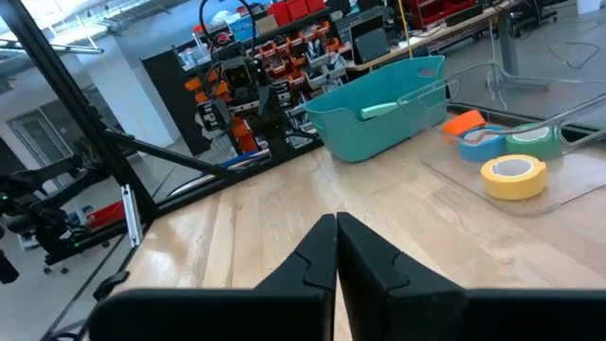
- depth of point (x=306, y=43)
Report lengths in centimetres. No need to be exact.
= 224
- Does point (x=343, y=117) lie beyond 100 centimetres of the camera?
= No
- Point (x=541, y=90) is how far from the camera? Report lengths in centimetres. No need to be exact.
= 262
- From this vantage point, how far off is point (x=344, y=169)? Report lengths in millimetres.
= 604
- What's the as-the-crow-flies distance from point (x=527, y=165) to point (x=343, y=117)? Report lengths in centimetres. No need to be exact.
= 29
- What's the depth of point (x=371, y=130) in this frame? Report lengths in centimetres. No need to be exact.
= 56
